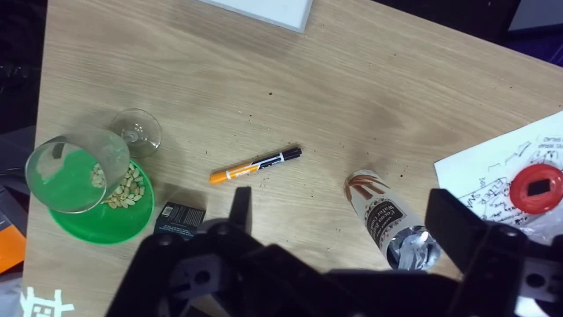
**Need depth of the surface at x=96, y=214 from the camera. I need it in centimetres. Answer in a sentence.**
Looking through the camera, the surface at x=96, y=214 is about 52.9cm away.

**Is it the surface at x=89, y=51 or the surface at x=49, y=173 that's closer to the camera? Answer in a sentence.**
Comparing the surface at x=89, y=51 and the surface at x=49, y=173, the smaller distance from the camera belongs to the surface at x=49, y=173.

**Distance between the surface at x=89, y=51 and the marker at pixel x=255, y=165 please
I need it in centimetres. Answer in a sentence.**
The actual distance between the surface at x=89, y=51 and the marker at pixel x=255, y=165 is close to 30.0cm.

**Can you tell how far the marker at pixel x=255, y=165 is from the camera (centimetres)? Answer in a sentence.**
From where the picture was taken, the marker at pixel x=255, y=165 is about 52.5cm away.

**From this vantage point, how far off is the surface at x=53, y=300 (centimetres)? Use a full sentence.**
The distance between the camera and the surface at x=53, y=300 comes out to 60.1cm.

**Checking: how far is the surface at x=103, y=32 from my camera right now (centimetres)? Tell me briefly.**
The depth of the surface at x=103, y=32 is 47.3cm.

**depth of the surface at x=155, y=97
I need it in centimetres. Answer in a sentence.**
The camera sees the surface at x=155, y=97 at a depth of 50.3cm.

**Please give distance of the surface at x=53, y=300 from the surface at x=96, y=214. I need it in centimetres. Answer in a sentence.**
The 3D distance between the surface at x=53, y=300 and the surface at x=96, y=214 comes to 22.2cm.

